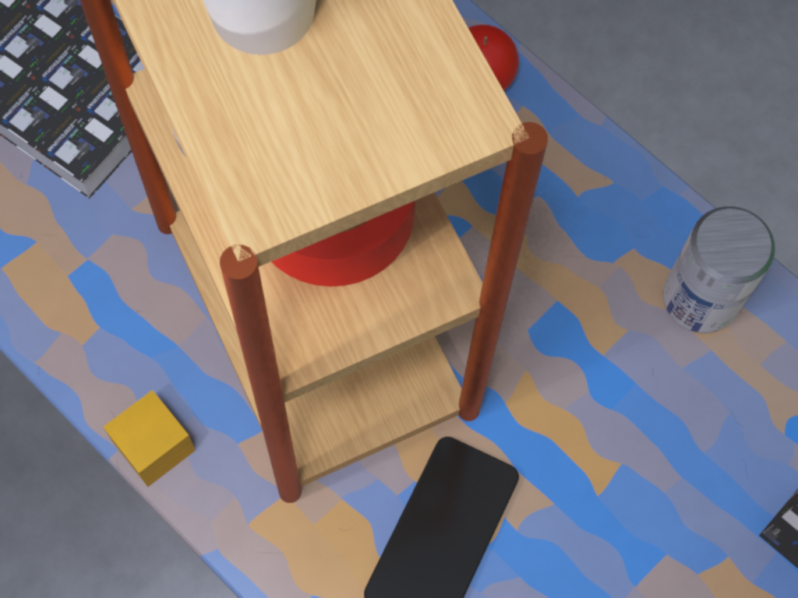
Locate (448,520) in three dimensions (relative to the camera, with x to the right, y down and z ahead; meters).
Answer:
(0.040, 0.177, 1.158)

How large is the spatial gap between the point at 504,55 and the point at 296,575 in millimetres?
476

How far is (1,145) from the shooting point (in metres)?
1.278

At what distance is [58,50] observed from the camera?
127.5 centimetres

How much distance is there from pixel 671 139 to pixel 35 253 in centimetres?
132.0

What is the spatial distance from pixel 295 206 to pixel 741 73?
177.1 cm

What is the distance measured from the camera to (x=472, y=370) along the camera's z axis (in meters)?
1.074

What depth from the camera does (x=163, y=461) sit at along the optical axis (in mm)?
1146

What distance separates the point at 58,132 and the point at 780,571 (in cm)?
70.4

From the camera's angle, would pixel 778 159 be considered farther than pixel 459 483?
Yes

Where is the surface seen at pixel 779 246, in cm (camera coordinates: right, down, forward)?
(59.1, -8.2, 224.8)

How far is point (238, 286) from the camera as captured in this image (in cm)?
71.7

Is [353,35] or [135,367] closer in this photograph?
[353,35]

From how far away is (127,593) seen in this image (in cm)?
204.0

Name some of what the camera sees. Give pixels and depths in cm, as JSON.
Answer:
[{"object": "can", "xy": [718, 269], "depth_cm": 111.7}]

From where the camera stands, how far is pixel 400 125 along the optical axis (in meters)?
0.740

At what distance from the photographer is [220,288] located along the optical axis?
3.154 ft

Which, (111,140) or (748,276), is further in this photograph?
(111,140)
